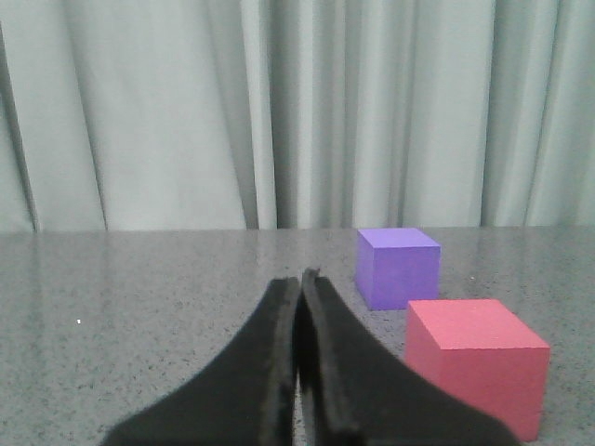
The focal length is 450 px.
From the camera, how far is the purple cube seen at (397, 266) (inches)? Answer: Looks like 15.8 inches.
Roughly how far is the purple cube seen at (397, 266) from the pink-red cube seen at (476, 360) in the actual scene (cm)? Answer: Estimated: 16.4 centimetres.
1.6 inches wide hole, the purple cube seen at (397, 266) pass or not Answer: No.
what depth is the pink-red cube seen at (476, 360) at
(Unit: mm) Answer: I'd say 241 millimetres.
